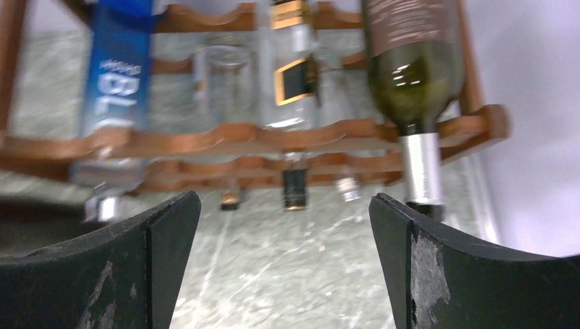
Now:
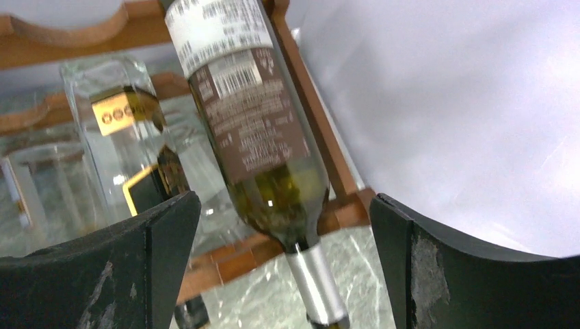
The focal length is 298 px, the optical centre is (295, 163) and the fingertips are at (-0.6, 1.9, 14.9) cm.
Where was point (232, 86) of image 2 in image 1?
out of view
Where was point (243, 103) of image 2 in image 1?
out of view
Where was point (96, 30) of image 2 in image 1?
out of view
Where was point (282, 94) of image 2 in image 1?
out of view
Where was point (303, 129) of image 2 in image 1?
[453, 23]
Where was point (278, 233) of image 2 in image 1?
[401, 113]
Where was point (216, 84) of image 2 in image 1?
out of view
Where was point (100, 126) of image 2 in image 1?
[274, 21]
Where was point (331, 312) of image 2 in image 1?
[428, 195]
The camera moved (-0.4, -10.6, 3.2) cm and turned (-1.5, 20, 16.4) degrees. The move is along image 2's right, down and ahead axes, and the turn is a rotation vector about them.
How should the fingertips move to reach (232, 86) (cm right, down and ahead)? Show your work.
Match in image 1: out of view, so can't triangulate
Depth by eye ≈ 19.2 cm
Right of the camera = (x − centre x) × depth / focal length = (232 − 295) × 19.2 / 298 = -4.1 cm
Down from the camera = (y − centre y) × depth / focal length = (86 − 163) × 19.2 / 298 = -5.0 cm
From the fingertips = (right, down, depth) − fingertips = (-4.1, -5.0, 19.2) − (-0.6, 1.9, 14.9) = (-3.5, -6.9, 4.3) cm
Would the fingertips close on that exact spot? no
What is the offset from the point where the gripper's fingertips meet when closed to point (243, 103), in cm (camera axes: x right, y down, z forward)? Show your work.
Match in image 1: out of view, so can't triangulate
Depth by eye ≈ 19.1 cm
Right of the camera = (x − centre x) × depth / focal length = (243 − 295) × 19.1 / 298 = -3.3 cm
Down from the camera = (y − centre y) × depth / focal length = (103 − 163) × 19.1 / 298 = -3.8 cm
From the fingertips = (right, down, depth) − fingertips = (-3.3, -3.8, 19.1) − (-0.6, 1.9, 14.9) = (-2.7, -5.7, 4.2) cm
Would the fingertips close on that exact spot? no
